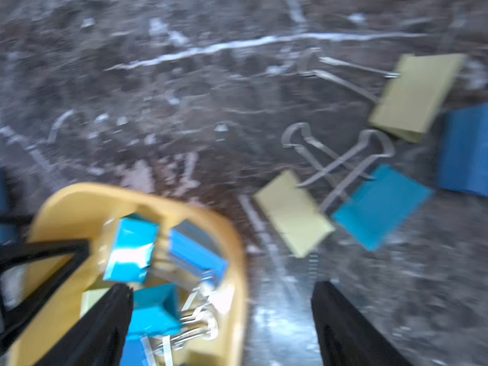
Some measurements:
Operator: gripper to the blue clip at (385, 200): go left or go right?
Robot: Right
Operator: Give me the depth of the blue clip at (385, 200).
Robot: 16 cm
